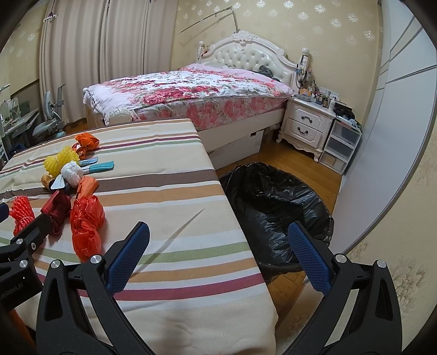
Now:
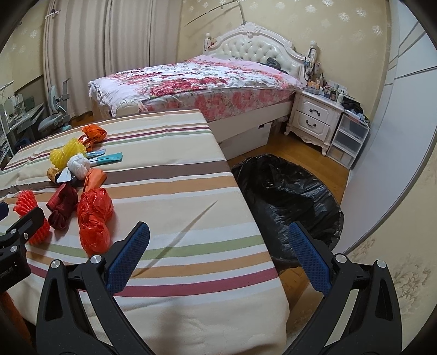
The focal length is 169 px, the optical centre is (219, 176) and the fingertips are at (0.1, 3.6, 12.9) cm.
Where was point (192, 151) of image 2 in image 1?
[182, 160]
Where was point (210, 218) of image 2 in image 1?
[197, 225]
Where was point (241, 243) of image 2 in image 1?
[227, 249]
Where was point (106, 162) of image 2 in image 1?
[98, 170]
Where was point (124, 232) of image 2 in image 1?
[119, 236]
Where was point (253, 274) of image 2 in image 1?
[239, 279]
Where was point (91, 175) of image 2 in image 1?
[84, 183]
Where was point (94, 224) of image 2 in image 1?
[85, 230]
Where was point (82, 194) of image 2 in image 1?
[75, 201]
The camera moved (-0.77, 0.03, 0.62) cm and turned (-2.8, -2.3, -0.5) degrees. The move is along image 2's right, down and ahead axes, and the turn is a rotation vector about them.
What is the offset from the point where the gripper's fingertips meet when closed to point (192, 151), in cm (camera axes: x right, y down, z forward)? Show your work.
In image 1: (182, 160)
Lens distortion: small
Without the rotation = (182, 160) rotated by (2.8, 2.3, 0.5) degrees = (189, 151)
Shift in x = 189 - 192 = -3 px, too small to triangulate
Depth by eye ~ 28.6 cm
Right of the camera = (x - centre x) * depth / focal length = (192 - 219) * 28.6 / 169 = -4.6 cm
Down from the camera = (y - centre y) * depth / focal length = (151 - 176) * 28.6 / 169 = -4.2 cm
From the fingertips = (right, down, depth) - fingertips = (-4.6, -4.2, 28.6) - (0.1, 3.6, 12.9) = (-4.7, -7.8, 15.7) cm
If I closed now, would that point be between the fingertips? no
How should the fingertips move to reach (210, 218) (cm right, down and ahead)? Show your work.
In image 1: (197, 225)
Lens distortion: small
Without the rotation = (197, 225) rotated by (2.8, 2.3, 0.5) degrees = (204, 216)
Shift in x = 204 - 210 = -6 px, too small to triangulate
Depth by eye ~ 19.0 cm
Right of the camera ~ -1.0 cm
Down from the camera ~ 4.9 cm
From the fingertips = (right, down, depth) - fingertips = (-1.0, 4.9, 19.0) - (0.1, 3.6, 12.9) = (-1.1, 1.3, 6.1) cm
If I closed now, would that point be between the fingertips? no
